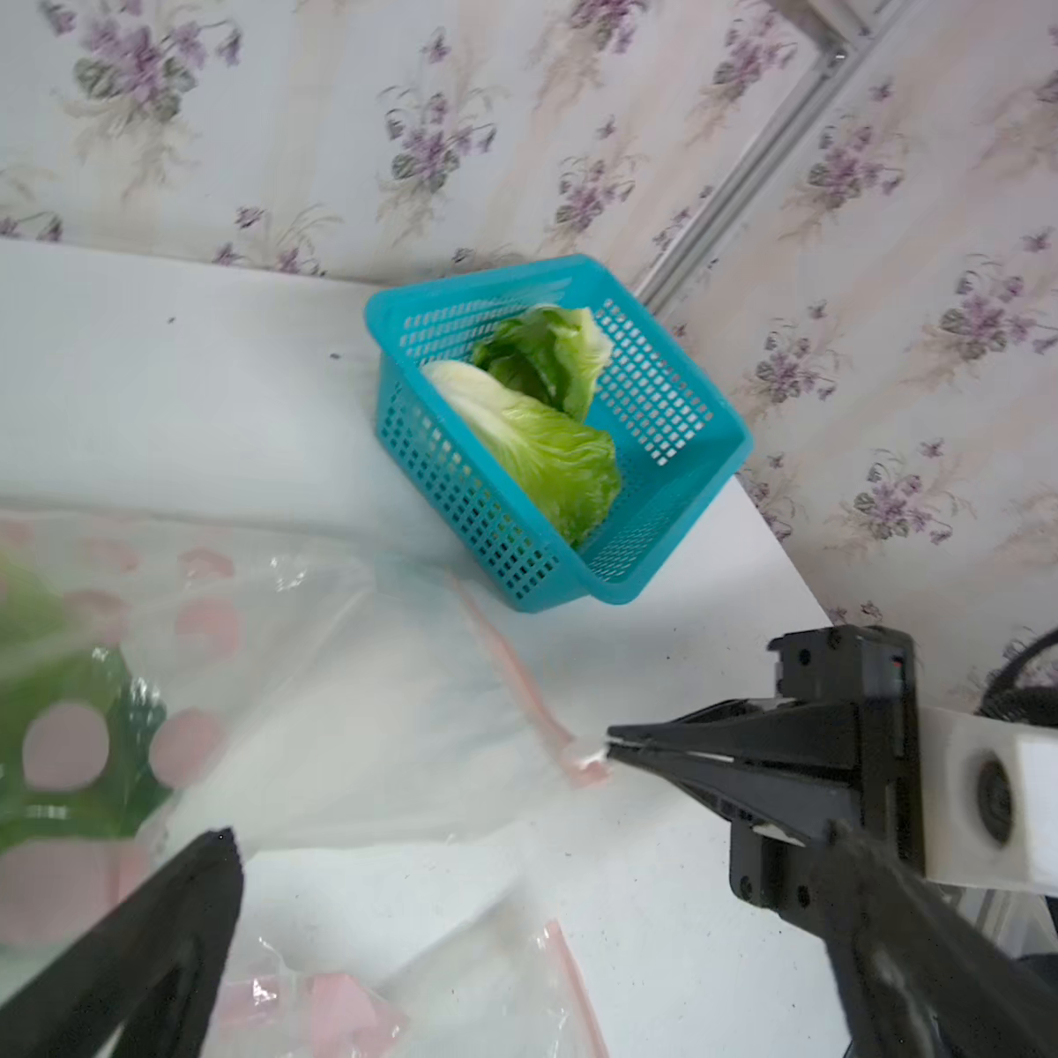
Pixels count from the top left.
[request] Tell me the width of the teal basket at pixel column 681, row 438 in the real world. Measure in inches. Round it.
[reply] About 10 in.
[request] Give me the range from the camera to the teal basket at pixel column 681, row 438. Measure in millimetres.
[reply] Approximately 650 mm.
